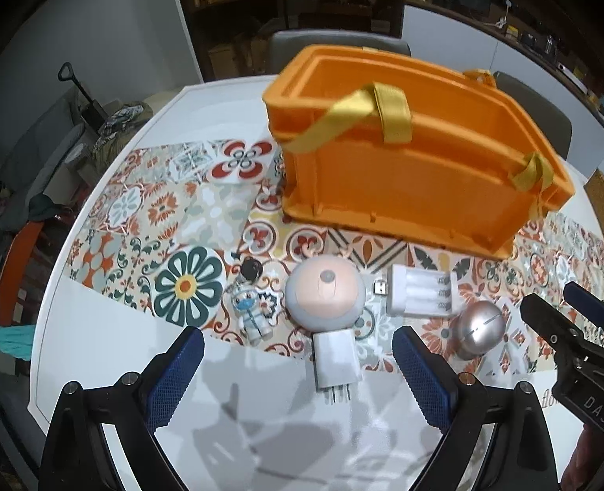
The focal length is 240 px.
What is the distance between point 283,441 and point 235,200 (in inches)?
10.78

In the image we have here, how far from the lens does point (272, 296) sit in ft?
0.756

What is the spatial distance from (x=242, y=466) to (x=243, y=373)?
0.099 m

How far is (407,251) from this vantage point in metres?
0.246

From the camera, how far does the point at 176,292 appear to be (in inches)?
9.29

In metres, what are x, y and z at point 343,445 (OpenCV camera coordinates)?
(0.038, 0.175, 0.157)

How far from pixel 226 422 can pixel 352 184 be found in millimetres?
251

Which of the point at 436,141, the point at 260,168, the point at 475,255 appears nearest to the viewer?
the point at 436,141

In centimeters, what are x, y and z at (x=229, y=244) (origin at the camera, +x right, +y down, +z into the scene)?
(-8.1, -0.2, 26.3)

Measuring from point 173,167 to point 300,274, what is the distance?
0.292m

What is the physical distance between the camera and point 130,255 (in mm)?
266

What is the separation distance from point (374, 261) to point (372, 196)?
0.067 meters

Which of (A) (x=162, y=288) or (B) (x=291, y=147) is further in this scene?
(A) (x=162, y=288)

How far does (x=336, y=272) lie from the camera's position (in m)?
0.204

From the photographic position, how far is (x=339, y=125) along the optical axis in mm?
144

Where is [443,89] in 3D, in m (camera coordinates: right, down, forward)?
(0.183, -0.206, 0.226)

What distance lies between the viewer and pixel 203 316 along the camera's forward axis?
0.223 metres

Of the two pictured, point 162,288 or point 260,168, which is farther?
point 260,168

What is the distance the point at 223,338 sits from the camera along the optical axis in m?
0.212

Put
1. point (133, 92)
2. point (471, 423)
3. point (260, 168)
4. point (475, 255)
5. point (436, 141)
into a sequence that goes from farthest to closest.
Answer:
1. point (133, 92)
2. point (260, 168)
3. point (475, 255)
4. point (436, 141)
5. point (471, 423)

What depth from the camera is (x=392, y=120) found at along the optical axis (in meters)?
0.131

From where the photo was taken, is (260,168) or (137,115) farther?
(137,115)

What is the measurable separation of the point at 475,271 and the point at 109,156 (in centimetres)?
138.7
